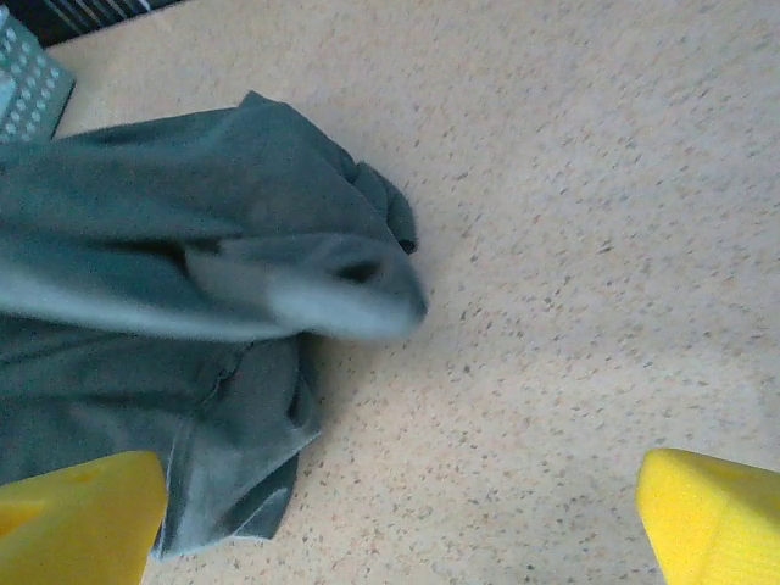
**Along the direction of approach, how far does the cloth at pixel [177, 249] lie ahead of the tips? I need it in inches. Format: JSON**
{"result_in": 5.5}

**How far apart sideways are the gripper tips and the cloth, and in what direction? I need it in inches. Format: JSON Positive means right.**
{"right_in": -4.0}

